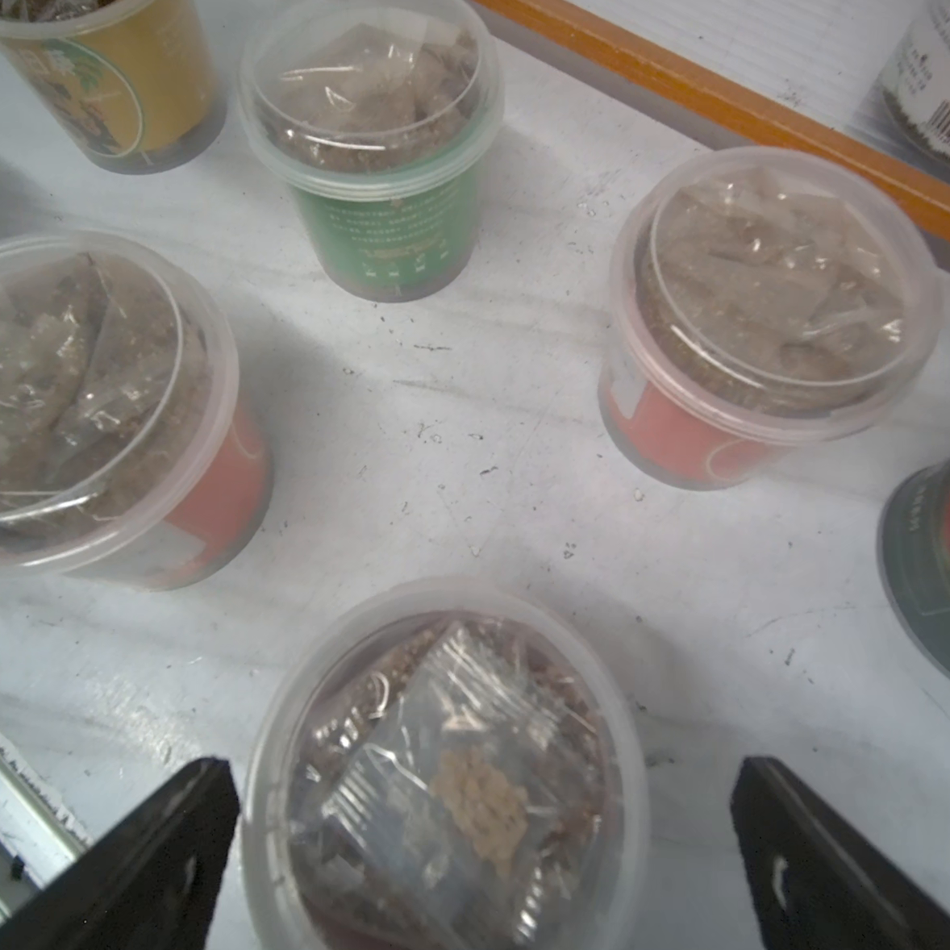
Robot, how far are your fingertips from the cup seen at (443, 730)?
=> 0.012 meters
